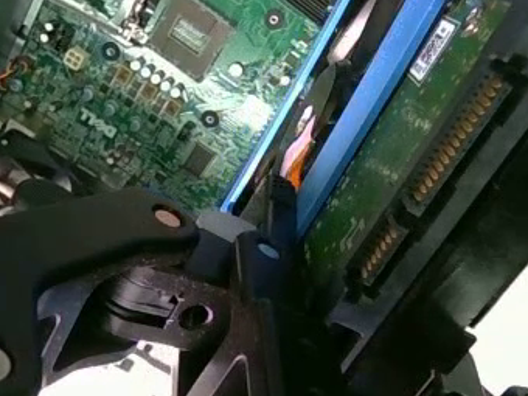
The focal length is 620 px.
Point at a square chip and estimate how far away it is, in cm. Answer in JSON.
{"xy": [191, 33], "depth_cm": 37.8}
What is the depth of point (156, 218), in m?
0.110
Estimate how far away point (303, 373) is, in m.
0.088
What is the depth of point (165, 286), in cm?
10.9
